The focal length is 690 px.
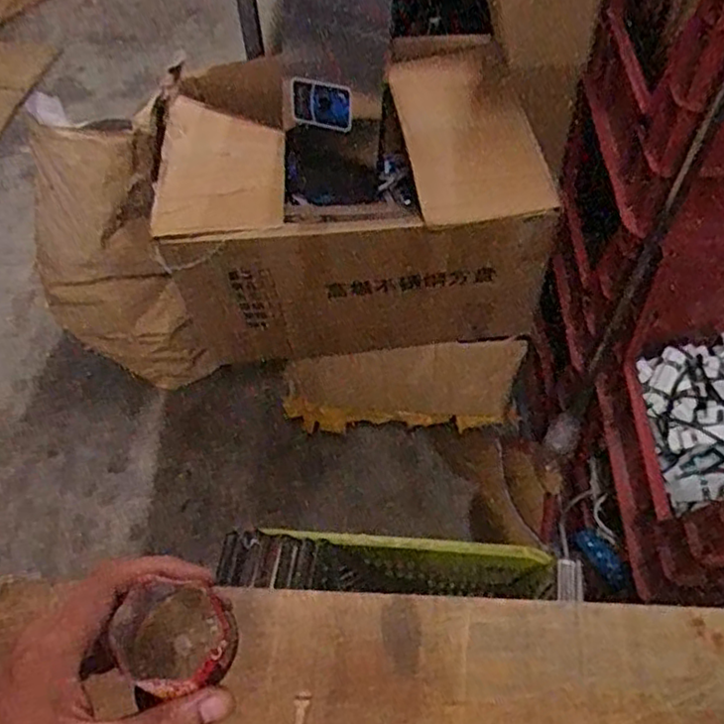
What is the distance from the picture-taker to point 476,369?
1.32 metres

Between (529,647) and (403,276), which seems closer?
(529,647)

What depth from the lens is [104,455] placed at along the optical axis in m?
1.53

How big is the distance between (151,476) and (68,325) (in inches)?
14.99

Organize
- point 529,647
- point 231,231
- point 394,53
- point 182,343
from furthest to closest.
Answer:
1. point 182,343
2. point 394,53
3. point 231,231
4. point 529,647

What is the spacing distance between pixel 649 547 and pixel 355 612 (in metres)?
0.56

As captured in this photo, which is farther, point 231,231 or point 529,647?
point 231,231

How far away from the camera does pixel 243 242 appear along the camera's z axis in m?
1.07

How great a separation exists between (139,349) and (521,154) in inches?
35.98

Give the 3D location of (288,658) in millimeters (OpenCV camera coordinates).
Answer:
(-58, 233, 541)

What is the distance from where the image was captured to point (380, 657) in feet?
1.76

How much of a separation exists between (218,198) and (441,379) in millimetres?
540

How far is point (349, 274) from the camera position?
112.4cm

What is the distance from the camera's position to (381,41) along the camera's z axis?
1.30 meters

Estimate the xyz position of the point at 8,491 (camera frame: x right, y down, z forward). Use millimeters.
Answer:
(-744, 272, 1450)

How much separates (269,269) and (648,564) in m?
0.73

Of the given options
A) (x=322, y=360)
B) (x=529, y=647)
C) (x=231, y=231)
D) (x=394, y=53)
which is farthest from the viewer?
(x=322, y=360)

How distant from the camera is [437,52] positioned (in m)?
1.19

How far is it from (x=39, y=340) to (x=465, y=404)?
3.187ft

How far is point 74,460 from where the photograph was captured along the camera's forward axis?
4.948ft

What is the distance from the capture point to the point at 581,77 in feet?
3.78

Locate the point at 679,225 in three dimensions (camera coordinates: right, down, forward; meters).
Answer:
(0.411, -0.177, 0.892)

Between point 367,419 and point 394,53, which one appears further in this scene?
point 367,419
